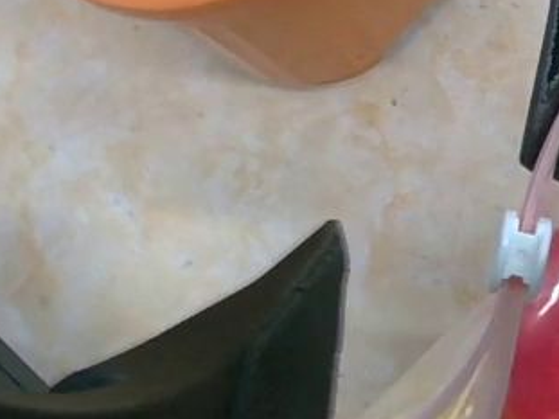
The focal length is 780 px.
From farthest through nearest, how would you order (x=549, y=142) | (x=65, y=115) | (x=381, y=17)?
(x=65, y=115) > (x=381, y=17) > (x=549, y=142)

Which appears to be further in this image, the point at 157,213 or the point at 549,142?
the point at 157,213

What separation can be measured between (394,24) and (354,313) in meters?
0.150

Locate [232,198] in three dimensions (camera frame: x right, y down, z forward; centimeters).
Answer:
(-2.3, -0.7, 44.7)

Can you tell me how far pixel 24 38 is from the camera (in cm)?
51.1

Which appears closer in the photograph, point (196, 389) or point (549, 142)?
point (196, 389)

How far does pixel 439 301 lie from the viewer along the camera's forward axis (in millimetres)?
398

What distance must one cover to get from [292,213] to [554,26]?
0.306 meters

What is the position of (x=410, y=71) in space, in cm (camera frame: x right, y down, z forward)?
(7.1, -7.6, 42.2)

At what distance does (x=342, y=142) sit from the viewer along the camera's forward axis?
1.410 feet

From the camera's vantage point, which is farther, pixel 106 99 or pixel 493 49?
pixel 106 99

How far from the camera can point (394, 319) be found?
405mm

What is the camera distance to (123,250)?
46.4 centimetres

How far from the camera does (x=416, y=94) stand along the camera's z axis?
419 mm

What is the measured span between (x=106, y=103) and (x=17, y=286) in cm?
11.2

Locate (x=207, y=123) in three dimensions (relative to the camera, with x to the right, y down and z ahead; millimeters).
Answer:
(-38, -49, 460)

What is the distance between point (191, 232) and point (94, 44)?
134 mm

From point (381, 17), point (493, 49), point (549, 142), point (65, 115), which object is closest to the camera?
point (549, 142)

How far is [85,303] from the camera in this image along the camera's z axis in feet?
1.532

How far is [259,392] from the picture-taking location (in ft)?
0.315

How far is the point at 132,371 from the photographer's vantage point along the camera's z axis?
8.5 cm

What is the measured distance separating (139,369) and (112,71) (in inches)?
16.63

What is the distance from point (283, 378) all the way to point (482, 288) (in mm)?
303
